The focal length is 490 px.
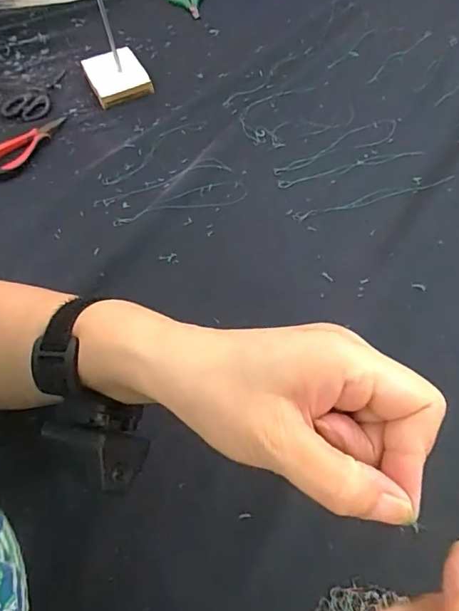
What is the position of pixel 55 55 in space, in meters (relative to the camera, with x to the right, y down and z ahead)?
(-0.253, -0.365, 0.671)

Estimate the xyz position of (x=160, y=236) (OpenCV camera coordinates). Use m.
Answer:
(-0.067, -0.068, 0.465)

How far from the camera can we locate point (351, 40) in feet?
2.077

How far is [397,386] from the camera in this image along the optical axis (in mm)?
197

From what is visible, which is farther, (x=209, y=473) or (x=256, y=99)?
(x=256, y=99)

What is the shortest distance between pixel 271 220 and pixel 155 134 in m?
0.188

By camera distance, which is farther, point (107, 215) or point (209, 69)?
point (209, 69)

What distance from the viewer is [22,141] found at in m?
0.547

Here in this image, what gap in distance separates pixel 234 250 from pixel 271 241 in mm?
36

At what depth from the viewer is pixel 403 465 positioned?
7.65 inches

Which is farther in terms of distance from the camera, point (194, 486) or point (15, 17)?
point (15, 17)

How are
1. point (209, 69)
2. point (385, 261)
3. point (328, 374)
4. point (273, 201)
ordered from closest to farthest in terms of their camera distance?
1. point (328, 374)
2. point (385, 261)
3. point (273, 201)
4. point (209, 69)

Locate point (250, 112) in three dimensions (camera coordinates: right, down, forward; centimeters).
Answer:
(2.5, -22.8, 55.4)

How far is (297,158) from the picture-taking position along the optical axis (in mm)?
520

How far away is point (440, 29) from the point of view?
24.81 inches

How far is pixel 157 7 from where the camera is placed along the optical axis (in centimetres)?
72.0

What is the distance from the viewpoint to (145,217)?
47.8 cm

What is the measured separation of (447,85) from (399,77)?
0.186ft

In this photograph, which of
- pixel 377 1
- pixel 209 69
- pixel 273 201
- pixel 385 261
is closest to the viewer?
pixel 385 261

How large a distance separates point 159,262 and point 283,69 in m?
0.330

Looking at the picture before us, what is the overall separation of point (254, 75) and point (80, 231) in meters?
0.302

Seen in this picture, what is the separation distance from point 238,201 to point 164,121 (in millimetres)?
158

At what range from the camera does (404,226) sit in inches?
17.66
